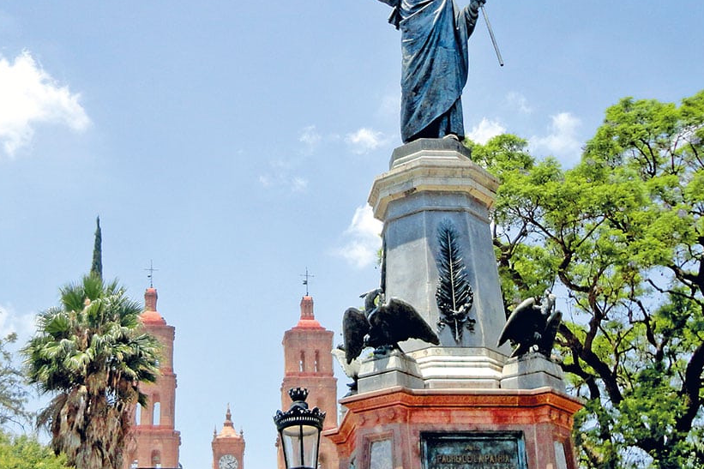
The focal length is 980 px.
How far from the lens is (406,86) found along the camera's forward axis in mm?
11323

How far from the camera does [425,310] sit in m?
9.81

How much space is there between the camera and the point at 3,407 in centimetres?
3060

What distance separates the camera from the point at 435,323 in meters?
9.68

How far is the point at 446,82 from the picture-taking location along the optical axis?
36.5 ft

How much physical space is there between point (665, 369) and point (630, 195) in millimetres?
4099

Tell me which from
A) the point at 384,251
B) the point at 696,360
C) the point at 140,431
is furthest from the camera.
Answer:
the point at 140,431

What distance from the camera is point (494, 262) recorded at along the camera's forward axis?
412 inches

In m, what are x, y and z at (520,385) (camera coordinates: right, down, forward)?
(1.50, 1.35, 8.89)

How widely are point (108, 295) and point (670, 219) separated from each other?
13.2m

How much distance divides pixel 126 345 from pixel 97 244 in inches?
765

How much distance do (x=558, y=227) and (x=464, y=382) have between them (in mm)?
12122

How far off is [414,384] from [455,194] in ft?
8.00

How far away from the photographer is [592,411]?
767 inches

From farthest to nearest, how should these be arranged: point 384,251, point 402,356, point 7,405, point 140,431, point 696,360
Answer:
point 140,431 → point 7,405 → point 696,360 → point 384,251 → point 402,356

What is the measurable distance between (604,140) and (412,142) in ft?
37.1

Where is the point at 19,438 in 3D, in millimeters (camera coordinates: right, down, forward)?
(-8411, 5162, 24605)

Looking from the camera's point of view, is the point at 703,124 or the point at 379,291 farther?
the point at 703,124

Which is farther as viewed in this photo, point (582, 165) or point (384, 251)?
point (582, 165)

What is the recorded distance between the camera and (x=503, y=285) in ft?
66.9

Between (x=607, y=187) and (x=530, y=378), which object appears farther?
(x=607, y=187)

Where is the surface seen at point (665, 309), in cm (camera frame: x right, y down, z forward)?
(648, 154, 2063)

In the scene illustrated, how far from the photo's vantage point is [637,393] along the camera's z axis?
1898 cm
